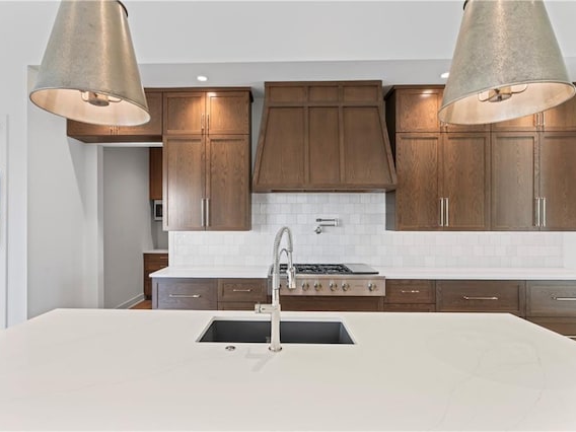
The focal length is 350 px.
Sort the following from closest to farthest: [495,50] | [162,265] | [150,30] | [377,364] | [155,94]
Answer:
[495,50]
[377,364]
[150,30]
[155,94]
[162,265]

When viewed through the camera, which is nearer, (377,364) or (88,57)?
(88,57)

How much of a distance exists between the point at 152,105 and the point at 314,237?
1.97 metres

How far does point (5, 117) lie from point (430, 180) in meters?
3.62

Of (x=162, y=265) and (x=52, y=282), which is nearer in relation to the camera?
(x=52, y=282)

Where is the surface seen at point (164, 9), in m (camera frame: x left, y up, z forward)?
(0.96, 1.60, 2.70)

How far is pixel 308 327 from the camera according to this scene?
164 cm

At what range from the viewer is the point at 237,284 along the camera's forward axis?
299 cm

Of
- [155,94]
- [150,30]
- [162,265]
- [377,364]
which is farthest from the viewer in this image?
[162,265]

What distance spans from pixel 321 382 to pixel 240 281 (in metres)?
2.07

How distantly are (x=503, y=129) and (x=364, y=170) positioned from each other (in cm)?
129

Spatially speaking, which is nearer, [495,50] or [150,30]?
[495,50]

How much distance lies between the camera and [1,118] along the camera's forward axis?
2.75m

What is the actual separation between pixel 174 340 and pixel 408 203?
2510mm

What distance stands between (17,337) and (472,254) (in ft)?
11.7

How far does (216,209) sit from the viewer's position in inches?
126

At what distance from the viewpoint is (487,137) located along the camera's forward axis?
3192 millimetres

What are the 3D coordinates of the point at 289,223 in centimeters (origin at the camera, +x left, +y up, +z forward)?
(-1, -8, 354)

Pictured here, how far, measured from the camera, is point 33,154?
2.83m

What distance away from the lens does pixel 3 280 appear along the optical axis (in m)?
2.73

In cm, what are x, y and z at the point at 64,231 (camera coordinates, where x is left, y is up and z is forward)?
(211, -15, 324)

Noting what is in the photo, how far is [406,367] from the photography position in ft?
3.58

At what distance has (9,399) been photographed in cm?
87
